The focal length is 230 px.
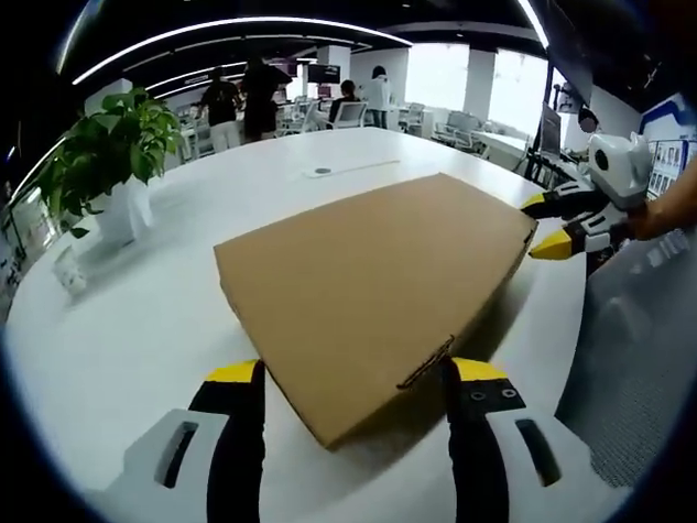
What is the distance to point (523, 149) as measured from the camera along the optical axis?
154.8 centimetres

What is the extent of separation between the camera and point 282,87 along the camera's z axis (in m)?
2.587

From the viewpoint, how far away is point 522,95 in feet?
8.764

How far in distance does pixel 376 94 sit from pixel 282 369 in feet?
12.793

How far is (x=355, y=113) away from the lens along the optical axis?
273.6cm

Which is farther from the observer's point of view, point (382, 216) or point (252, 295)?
point (382, 216)

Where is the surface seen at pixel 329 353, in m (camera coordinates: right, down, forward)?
(-0.008, 0.041, 0.097)

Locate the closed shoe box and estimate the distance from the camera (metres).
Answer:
(370,291), 0.126 metres

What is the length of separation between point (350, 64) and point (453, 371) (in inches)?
307.80

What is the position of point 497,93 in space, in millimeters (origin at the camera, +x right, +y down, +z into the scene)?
(2992, -3443, 3062)

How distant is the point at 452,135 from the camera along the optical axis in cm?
347.6

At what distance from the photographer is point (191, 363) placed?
0.563 feet

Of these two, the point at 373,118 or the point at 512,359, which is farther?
the point at 373,118

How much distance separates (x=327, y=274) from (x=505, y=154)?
2.504 meters

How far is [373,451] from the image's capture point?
5.03 inches

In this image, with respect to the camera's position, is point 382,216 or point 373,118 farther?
point 373,118

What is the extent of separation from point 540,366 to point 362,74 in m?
7.343

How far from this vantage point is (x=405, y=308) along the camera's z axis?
0.118 metres
